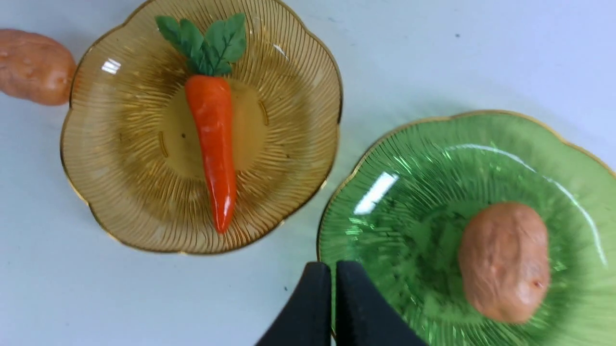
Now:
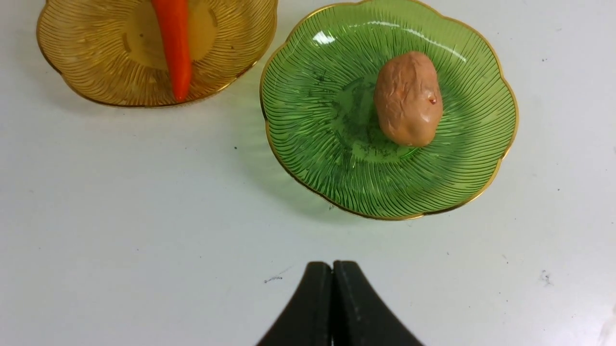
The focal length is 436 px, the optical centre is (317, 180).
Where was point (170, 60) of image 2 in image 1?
[211, 184]
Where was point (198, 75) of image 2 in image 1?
[243, 191]
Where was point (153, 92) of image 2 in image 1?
[192, 215]
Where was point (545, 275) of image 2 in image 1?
out of view
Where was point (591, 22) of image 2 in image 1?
out of view
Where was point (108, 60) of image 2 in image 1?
[141, 169]
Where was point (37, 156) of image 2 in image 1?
[71, 280]
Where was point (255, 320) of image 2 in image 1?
out of view
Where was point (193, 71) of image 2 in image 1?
[239, 185]
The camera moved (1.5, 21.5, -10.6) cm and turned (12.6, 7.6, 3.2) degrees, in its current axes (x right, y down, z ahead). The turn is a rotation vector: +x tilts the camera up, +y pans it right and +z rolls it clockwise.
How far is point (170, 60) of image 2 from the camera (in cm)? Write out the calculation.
Match in image 1: (211, 184)
Lens distortion: small
With the camera's turn undone = (211, 184) rotated by (-12.6, -7.6, -3.2) degrees = (146, 292)
Parallax in y = 292 − 60 = 232 px
Pixels from centre = 292 − 180 = 112 px
Depth = (focal length × move down − pixels from centre × move ahead) / parallax = (436 × 21.5 − 112 × (-10.6)) / 232 = (9374 − (-1187.2)) / 232 = 10561.2 / 232 = 45.5 cm
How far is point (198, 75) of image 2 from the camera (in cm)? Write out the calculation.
Match in image 1: (243, 191)
Lens distortion: small
With the camera's turn undone = (243, 191) rotated by (-12.6, -7.6, -3.2) degrees = (182, 297)
Parallax in y = 297 − 75 = 222 px
Pixels from centre = 297 − 180 = 117 px
Depth = (focal length × move down − pixels from centre × move ahead) / parallax = (436 × 21.5 − 117 × (-10.6)) / 222 = (9374 − (-1240.2)) / 222 = 10614.2 / 222 = 47.8 cm
